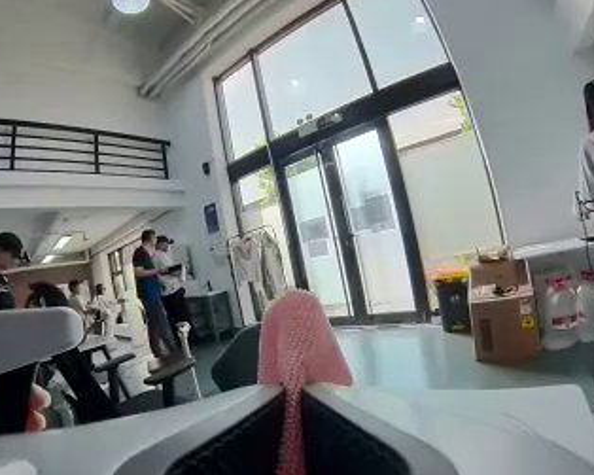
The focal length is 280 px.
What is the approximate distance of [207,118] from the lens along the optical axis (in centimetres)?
423.0

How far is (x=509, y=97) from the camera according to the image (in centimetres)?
207.4

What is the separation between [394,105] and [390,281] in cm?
194.0

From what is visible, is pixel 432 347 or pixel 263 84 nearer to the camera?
pixel 432 347

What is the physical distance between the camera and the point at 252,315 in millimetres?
4081

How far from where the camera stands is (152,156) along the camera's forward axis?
4.552m

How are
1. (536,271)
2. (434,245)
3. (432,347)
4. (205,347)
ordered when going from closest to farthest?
1. (536,271)
2. (432,347)
3. (434,245)
4. (205,347)

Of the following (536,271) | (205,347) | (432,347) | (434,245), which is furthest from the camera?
(205,347)

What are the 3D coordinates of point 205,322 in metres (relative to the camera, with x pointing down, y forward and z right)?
(1.279, 4.115, -1.384)

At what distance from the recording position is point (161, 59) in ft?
15.186

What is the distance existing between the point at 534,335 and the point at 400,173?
199.7cm

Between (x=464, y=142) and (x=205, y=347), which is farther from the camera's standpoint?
(x=205, y=347)

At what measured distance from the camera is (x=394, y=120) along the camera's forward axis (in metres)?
2.957

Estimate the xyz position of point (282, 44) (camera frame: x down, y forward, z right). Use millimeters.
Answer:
(-2801, 3741, -204)

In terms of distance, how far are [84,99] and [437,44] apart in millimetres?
4952

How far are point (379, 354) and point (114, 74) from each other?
5614 mm

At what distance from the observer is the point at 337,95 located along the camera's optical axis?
3310 mm

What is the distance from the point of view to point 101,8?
10.942 ft

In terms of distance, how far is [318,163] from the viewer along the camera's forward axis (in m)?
3.511

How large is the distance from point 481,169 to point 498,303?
1.421 meters

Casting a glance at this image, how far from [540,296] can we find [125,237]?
666.3 cm

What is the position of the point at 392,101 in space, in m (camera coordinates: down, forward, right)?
(-1.493, 2.902, 1.039)

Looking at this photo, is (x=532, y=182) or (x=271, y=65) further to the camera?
(x=271, y=65)
